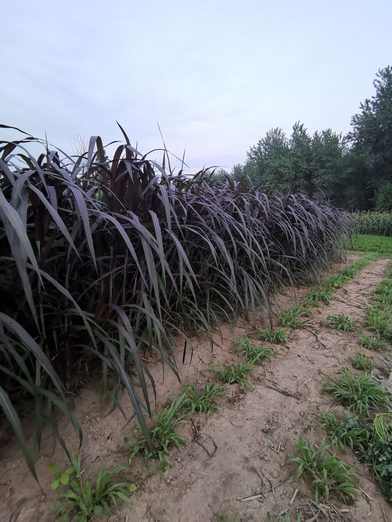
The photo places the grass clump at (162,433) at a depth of 1137 millimeters.
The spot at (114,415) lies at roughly 1237 millimeters from the camera.
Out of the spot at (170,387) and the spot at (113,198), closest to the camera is the spot at (113,198).
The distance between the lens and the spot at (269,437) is 1157 millimeters.
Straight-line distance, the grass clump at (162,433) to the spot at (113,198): 979 millimeters.
